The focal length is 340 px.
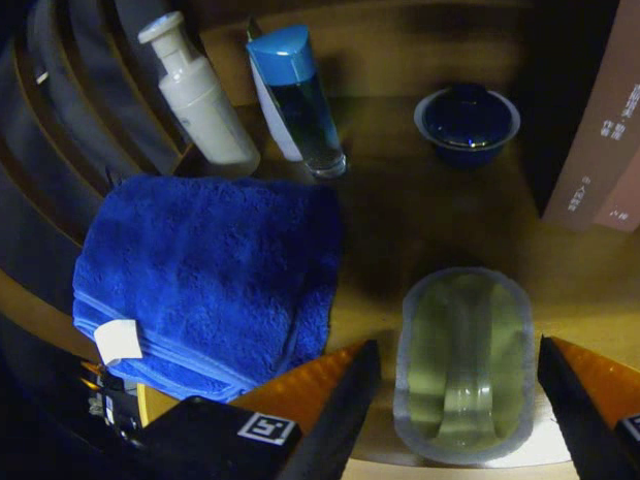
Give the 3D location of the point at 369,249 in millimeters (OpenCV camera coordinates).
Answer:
(33, 7, 231)

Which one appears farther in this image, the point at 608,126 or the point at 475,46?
the point at 475,46

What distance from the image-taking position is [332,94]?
0.328 metres

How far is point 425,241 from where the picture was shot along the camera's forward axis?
0.219m

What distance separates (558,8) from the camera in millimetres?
149

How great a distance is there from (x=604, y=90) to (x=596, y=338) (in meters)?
0.165

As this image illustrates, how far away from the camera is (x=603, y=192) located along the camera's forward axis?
0.141 metres

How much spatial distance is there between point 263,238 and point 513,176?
0.185m

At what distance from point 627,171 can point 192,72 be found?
297 mm

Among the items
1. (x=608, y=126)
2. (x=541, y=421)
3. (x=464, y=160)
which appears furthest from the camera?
(x=464, y=160)

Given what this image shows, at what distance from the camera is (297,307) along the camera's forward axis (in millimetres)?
193

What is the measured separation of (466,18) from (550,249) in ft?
0.719

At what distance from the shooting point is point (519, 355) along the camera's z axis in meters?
0.133

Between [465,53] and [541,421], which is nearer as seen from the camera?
[541,421]

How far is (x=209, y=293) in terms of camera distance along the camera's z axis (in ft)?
0.579

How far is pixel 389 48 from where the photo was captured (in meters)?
0.250

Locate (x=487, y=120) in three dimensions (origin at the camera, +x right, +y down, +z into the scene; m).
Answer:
(0.107, -0.093, 0.192)

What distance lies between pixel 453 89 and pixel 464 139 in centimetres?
5.2

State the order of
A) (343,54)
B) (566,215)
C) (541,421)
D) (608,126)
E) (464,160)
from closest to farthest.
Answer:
(608,126) → (541,421) → (566,215) → (464,160) → (343,54)

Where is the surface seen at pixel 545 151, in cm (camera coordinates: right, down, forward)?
(17.6, -8.3, 21.7)

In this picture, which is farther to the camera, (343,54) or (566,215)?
(343,54)

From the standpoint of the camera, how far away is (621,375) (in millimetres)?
73

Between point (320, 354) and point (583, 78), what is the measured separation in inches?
8.94
